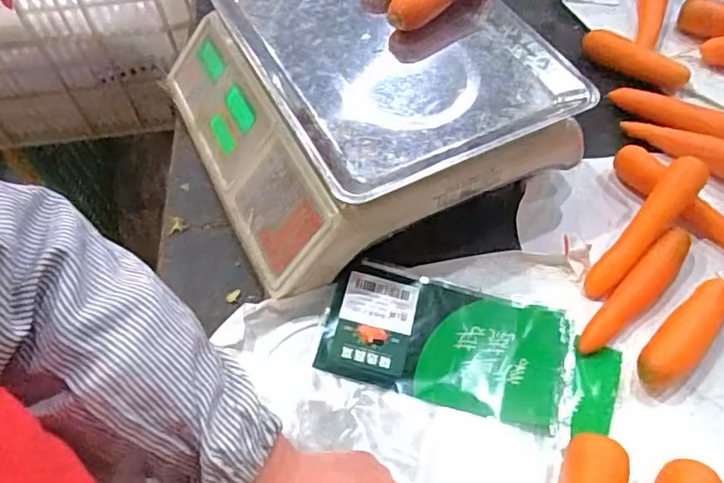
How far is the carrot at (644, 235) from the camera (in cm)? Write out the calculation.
Edges: (698, 160), (592, 300)
True span ≈ 15.6 cm
Apparent span = √((698 − 592)² + (300 − 160)²) = 176 px
Focal length ≈ 590 px
Depth = focal length × true span / apparent span = 590 × 15.6 / 176 = 52.3 cm
